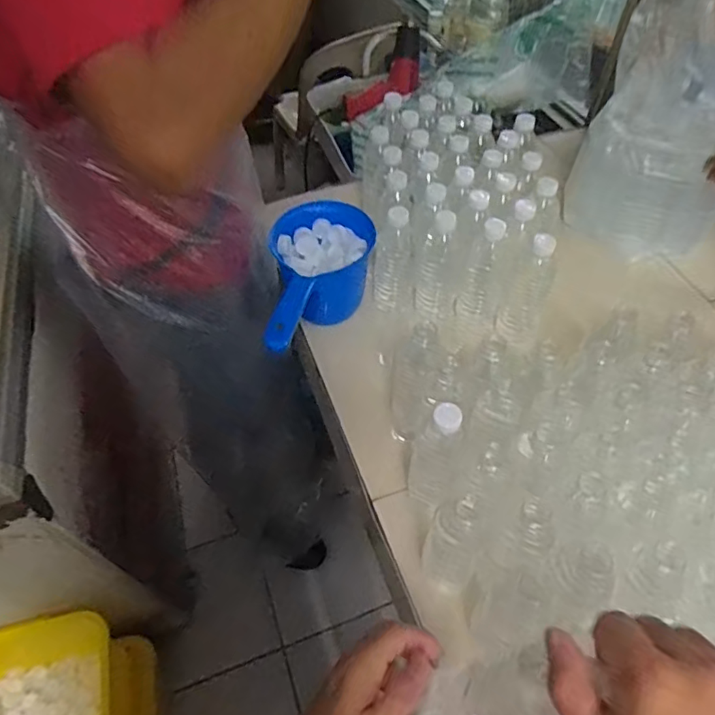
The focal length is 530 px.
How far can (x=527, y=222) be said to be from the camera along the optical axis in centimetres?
69.2

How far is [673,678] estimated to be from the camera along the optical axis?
258 mm

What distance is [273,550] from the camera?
1.295m

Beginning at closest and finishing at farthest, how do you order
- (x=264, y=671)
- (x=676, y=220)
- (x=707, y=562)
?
1. (x=707, y=562)
2. (x=676, y=220)
3. (x=264, y=671)

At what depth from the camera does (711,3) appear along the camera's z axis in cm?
71.7

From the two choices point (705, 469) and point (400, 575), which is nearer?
point (705, 469)

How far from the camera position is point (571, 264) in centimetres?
79.0

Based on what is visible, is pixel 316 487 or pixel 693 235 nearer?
pixel 693 235

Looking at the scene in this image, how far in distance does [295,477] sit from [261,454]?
4.27 inches

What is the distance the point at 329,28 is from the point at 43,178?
5.934ft

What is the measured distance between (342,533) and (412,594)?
80.0cm

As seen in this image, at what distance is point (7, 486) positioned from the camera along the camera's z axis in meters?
0.589

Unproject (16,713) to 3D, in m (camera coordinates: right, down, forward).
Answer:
(-0.582, 0.609, 0.908)

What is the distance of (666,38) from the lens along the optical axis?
2.274ft

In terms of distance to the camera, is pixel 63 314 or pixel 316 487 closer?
pixel 63 314

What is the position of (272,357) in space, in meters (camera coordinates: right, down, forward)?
(-0.172, -0.001, 1.081)

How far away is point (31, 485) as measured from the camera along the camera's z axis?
24.28 inches

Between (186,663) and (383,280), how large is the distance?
101.9cm

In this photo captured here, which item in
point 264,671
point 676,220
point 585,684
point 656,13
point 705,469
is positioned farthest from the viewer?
point 264,671

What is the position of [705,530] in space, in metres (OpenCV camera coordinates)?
(0.295, 0.146, 0.450)

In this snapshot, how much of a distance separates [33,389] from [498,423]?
59.4 cm

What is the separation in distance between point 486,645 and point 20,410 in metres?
0.580

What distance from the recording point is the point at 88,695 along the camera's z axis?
36.85 inches
